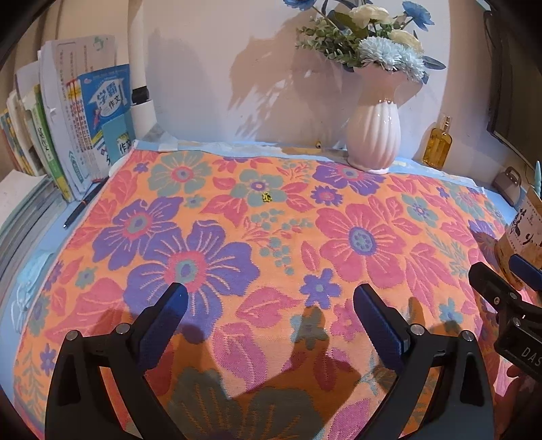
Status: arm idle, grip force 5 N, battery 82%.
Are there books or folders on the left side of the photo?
Yes, some are standing upright on the left.
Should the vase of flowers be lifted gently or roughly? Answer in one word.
Gently
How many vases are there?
Just one
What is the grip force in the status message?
5 N
Next, the distance between point 190,146 and the floral towel at 271,244. Give it in millimetres.
246
Does the floral towel at 271,244 lie beyond 80 mm of the camera? Yes or no?
yes
